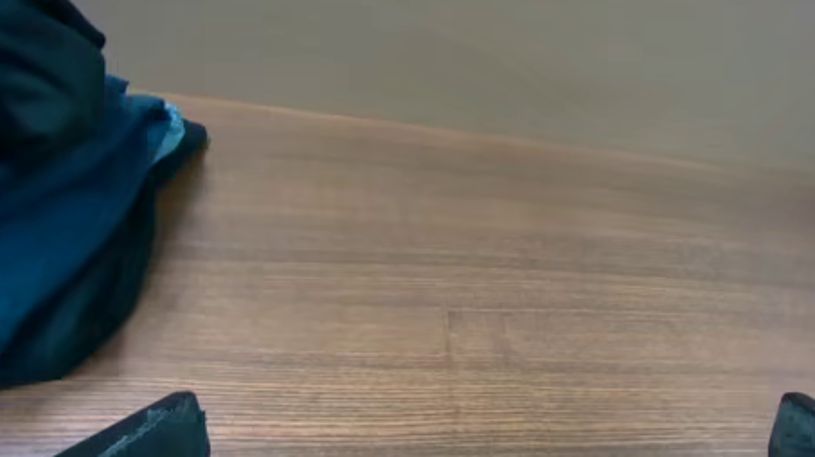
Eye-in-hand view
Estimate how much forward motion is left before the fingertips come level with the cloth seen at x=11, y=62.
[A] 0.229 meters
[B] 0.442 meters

A

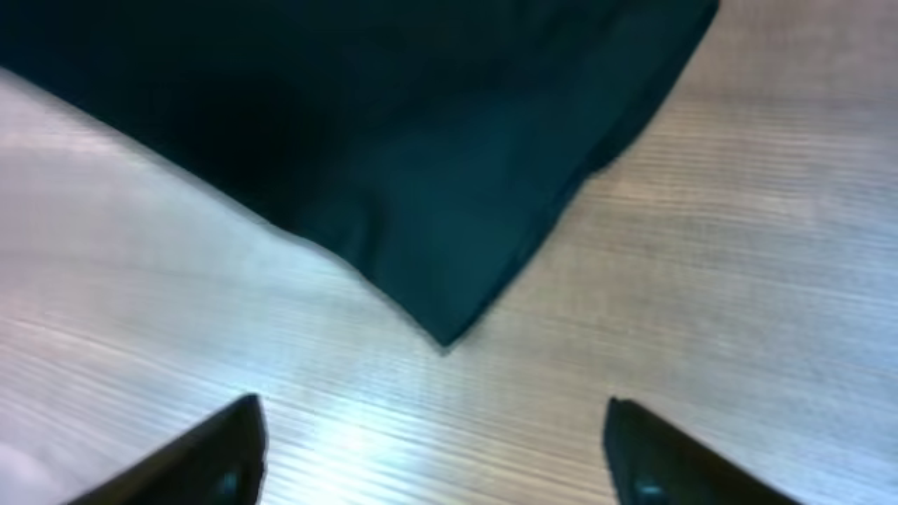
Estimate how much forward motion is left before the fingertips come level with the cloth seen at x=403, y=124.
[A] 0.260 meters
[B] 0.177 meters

B

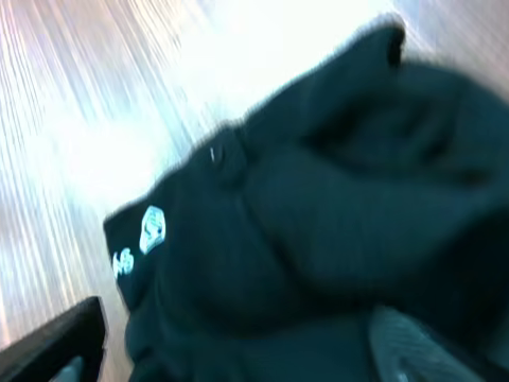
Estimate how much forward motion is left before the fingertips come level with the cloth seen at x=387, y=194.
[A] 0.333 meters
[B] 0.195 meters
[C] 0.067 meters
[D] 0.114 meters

C

